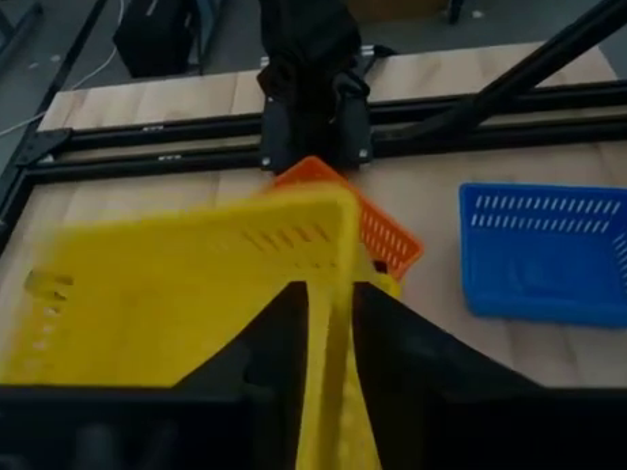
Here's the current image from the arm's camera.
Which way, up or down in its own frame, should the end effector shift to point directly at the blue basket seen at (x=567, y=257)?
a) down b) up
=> a
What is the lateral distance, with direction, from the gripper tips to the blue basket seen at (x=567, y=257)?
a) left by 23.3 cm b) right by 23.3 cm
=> b
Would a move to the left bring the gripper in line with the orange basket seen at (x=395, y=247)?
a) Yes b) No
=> b
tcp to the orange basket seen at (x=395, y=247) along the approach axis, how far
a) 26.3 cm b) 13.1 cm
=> a
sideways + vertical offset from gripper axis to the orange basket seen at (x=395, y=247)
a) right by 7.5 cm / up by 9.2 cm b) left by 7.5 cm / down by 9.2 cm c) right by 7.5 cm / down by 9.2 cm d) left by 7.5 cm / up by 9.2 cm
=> c
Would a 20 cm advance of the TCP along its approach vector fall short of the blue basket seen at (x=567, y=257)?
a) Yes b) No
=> a
